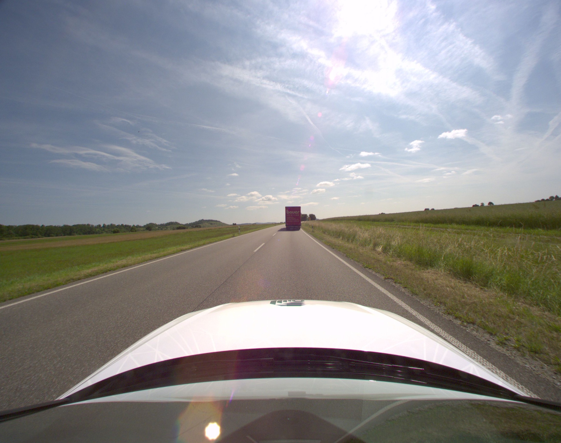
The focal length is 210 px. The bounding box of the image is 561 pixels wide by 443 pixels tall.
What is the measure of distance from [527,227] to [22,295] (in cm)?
2055

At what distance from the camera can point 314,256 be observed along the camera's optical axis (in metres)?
9.05

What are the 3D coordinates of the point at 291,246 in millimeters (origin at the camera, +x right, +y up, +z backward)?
(444, -1562, -12505)

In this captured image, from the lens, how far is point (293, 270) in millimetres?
6579

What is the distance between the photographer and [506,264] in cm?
461

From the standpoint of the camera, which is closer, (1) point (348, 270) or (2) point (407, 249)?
(1) point (348, 270)

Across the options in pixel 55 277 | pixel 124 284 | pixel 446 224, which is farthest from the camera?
pixel 446 224

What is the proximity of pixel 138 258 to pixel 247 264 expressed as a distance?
20.3 feet

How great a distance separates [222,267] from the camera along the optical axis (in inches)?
278

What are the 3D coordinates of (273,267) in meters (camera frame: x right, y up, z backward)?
(-0.38, -1.54, -7.03)

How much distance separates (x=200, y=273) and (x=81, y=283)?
301 centimetres

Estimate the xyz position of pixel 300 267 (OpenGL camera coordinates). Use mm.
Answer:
(537, -1520, -6918)

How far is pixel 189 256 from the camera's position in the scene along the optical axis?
989 centimetres

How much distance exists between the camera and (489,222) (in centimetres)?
1420

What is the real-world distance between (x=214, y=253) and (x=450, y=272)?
30.3 ft

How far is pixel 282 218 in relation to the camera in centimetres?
3385

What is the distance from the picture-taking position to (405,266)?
6788 mm

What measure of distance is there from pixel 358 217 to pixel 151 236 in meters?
65.9

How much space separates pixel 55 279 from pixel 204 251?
5.77 m

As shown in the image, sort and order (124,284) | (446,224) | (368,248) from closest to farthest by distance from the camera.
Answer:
1. (124,284)
2. (368,248)
3. (446,224)

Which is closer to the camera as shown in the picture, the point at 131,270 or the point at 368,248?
the point at 131,270

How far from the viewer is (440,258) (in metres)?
6.47
